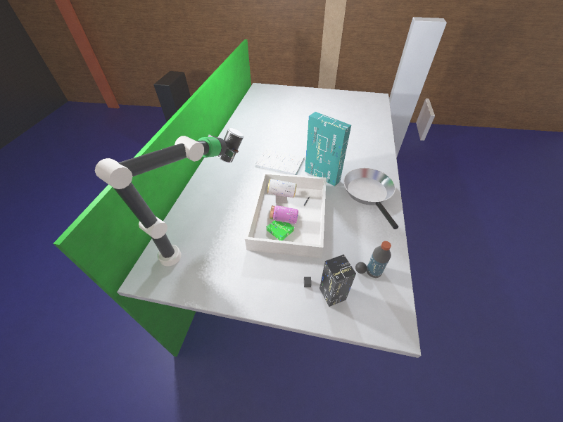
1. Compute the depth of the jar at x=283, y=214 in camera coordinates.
111.7 cm
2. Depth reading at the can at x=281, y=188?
118.0 cm
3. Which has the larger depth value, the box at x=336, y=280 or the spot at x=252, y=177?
the spot at x=252, y=177
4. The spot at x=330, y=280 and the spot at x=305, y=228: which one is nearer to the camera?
the spot at x=330, y=280
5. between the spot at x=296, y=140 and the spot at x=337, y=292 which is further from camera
the spot at x=296, y=140
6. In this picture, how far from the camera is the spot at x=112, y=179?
70.9 cm
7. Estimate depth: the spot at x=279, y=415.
140.3 cm
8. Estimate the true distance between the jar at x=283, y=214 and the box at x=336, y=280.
39.6 cm
